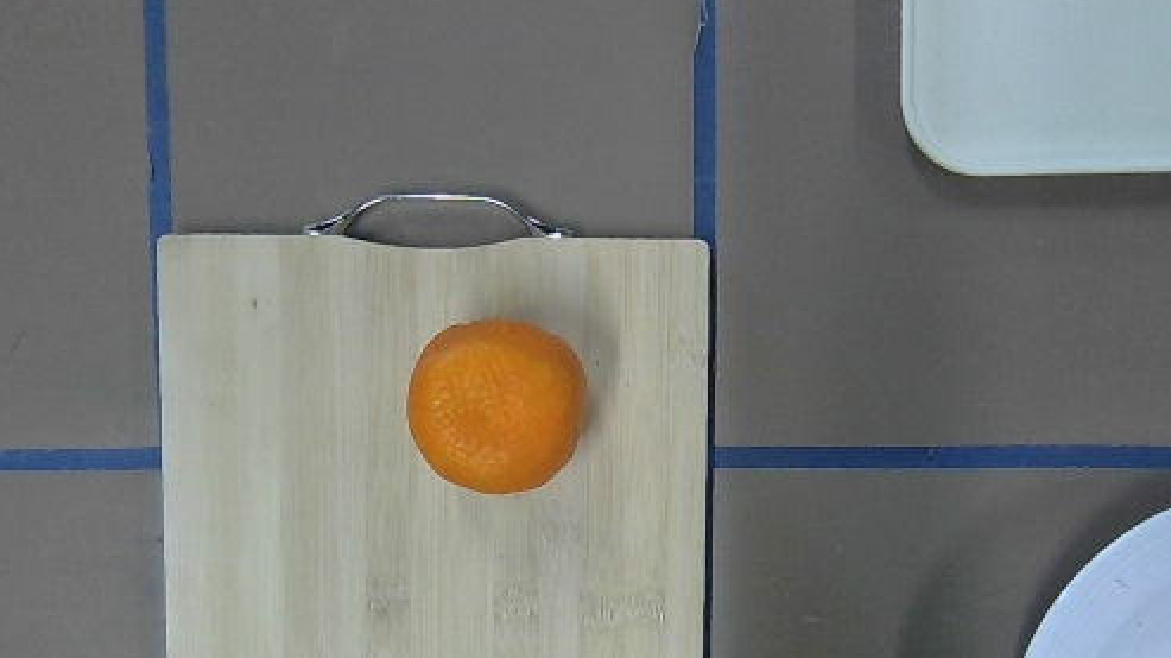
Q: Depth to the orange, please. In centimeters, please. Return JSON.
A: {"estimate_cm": 41.3}
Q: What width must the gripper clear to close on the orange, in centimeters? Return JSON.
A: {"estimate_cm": 6.9}
